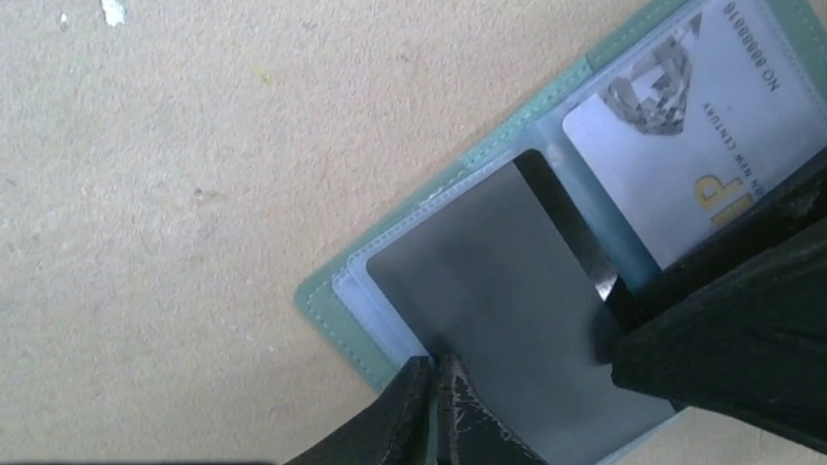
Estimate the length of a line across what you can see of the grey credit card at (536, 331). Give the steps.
Actual size ≈ 9.0 cm
Opposite edges: (448, 203), (619, 450)
Size in pixels = √((619 - 448)² + (450 - 203)²) = 300 px
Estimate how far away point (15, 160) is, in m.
0.13
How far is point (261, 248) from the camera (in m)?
0.15
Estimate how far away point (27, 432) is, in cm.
14.7
